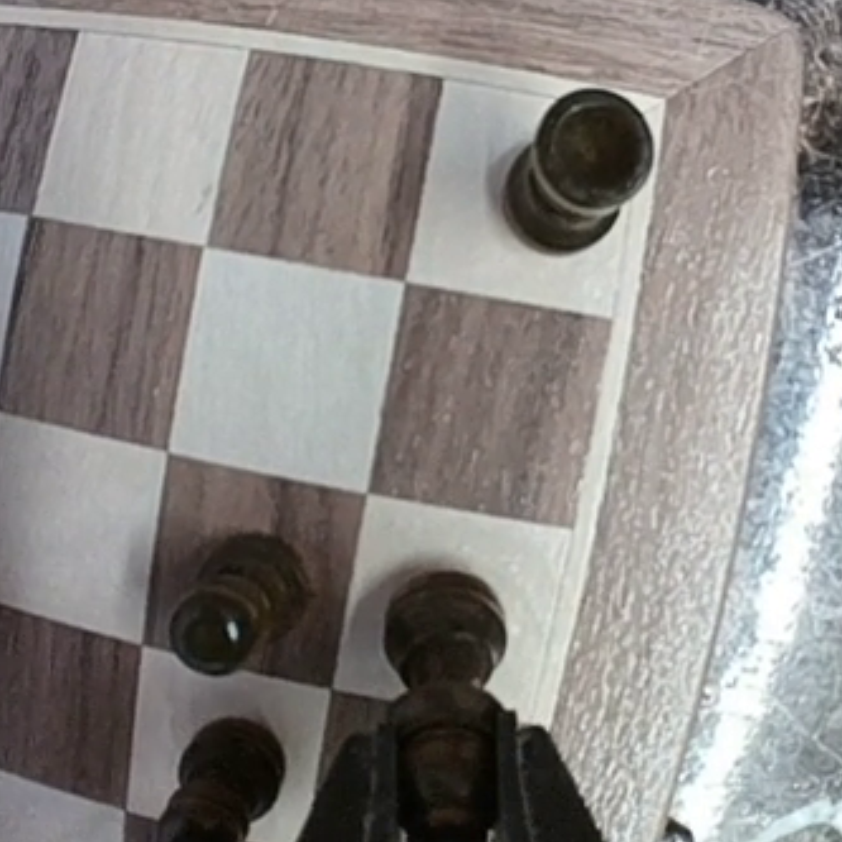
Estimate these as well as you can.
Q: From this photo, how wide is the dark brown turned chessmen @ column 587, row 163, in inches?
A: 0.5in
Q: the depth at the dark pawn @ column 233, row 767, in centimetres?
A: 10.9cm
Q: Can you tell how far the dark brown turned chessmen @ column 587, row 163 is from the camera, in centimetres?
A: 9.3cm
